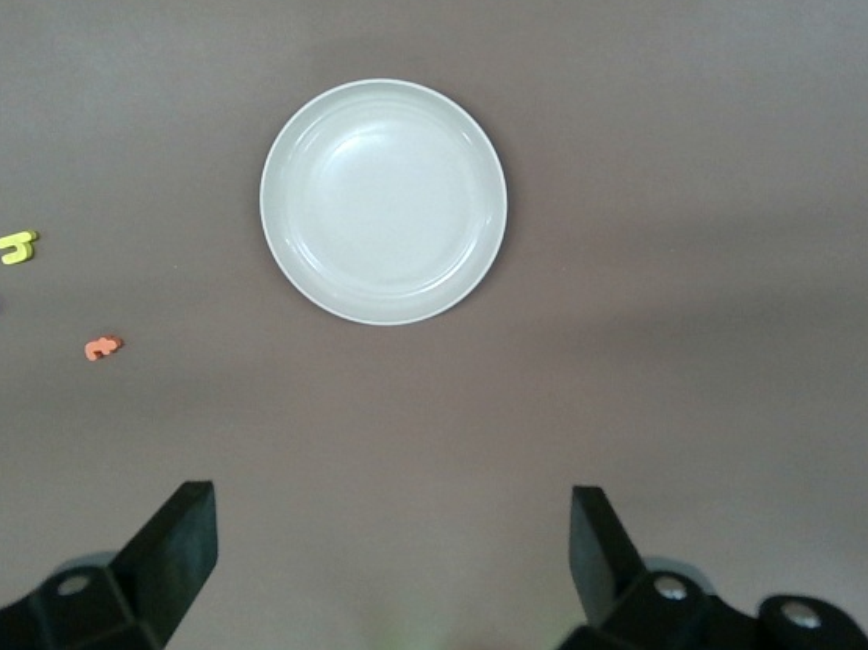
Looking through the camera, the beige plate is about fifty centimetres away.
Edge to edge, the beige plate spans twenty centimetres.
